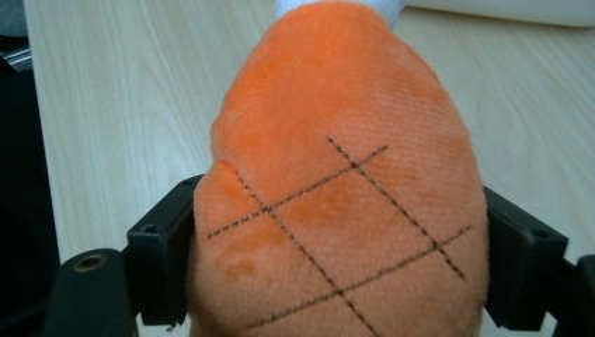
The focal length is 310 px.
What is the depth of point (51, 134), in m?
0.186
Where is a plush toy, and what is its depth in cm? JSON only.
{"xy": [340, 249], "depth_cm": 5.5}
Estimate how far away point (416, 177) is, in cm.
5.7
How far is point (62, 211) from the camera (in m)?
0.170
